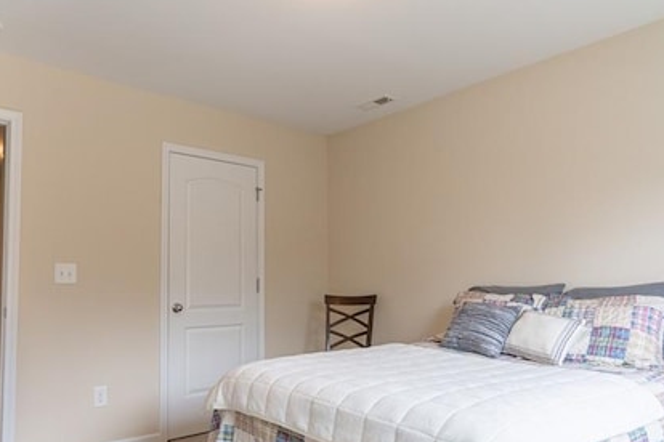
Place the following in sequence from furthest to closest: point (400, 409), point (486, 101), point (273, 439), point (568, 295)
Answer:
point (486, 101) > point (568, 295) > point (273, 439) > point (400, 409)

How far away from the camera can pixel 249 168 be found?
163 inches

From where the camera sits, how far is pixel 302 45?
2.95m

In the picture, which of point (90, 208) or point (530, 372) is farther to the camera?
point (90, 208)

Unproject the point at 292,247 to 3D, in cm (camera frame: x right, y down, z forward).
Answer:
(-34, 23, 438)

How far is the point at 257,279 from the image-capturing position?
412 centimetres

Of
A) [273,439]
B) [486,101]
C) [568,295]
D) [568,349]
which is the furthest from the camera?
[486,101]

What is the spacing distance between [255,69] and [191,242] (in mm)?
1311

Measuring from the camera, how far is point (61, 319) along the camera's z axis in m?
3.04

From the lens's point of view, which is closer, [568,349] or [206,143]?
[568,349]

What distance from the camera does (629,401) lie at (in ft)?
5.78

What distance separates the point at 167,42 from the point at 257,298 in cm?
204

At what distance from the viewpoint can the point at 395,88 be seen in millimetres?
3620

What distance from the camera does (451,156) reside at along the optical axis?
3.71 m

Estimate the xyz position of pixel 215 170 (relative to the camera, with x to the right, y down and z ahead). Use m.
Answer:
(-0.88, -0.37, 3.93)

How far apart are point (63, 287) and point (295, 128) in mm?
2274

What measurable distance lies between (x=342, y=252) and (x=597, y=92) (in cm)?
225

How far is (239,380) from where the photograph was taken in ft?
6.87

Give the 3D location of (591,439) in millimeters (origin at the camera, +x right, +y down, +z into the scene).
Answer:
(741, 631, 1487)

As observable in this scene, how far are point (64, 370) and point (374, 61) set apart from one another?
8.65ft

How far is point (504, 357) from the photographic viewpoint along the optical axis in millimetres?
2569

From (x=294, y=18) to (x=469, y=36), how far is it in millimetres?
946
